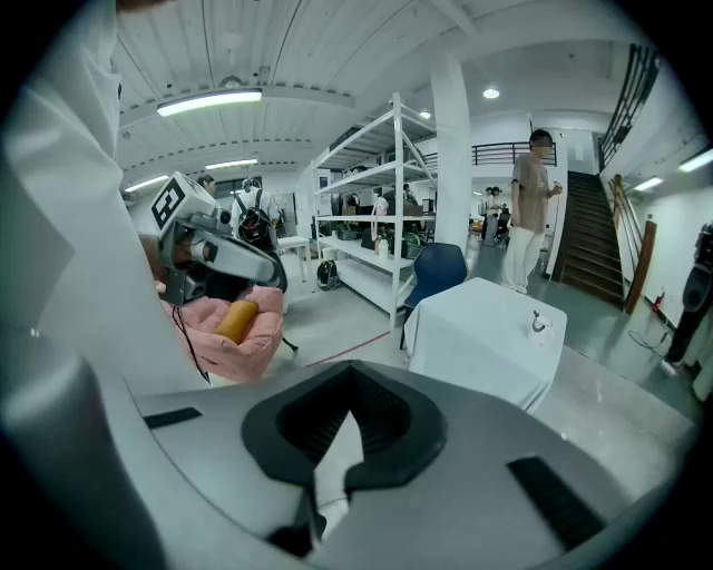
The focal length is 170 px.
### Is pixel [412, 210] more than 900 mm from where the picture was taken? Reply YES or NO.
YES

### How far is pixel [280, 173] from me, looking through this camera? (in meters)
4.716 m

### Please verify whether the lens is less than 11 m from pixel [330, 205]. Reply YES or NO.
YES

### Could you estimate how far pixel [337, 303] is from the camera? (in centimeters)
214.7 cm

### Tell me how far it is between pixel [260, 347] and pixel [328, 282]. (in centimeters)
163.2 cm

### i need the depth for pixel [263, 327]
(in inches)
38.3 in

